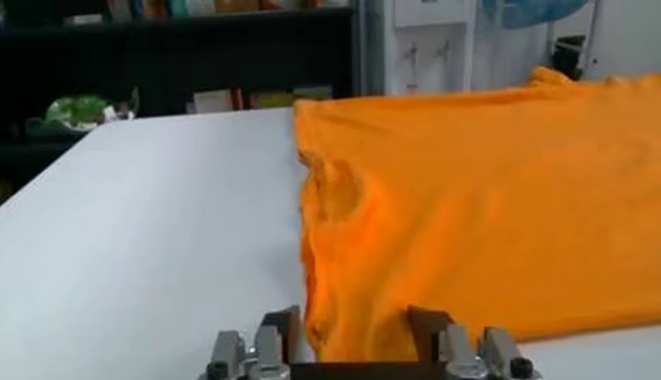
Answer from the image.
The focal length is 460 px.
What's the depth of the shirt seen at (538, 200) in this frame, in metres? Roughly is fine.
0.34 m

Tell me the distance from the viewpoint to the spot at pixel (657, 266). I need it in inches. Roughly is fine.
10 in

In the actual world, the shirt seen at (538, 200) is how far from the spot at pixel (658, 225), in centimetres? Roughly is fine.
8 cm

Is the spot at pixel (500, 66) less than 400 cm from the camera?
yes

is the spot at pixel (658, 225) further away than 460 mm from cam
no

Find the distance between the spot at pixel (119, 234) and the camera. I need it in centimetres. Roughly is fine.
33 cm

